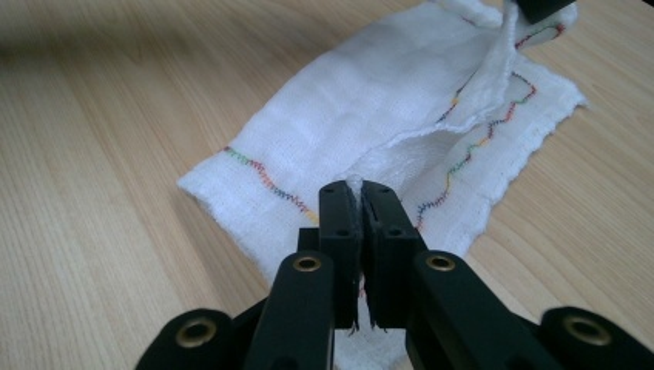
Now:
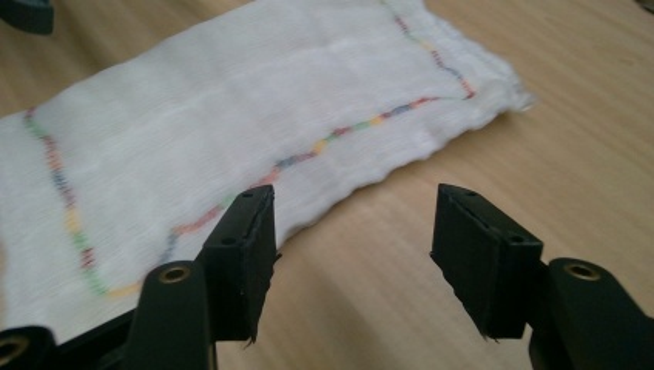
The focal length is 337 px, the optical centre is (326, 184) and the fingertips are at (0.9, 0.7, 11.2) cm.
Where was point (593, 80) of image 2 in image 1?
[638, 151]
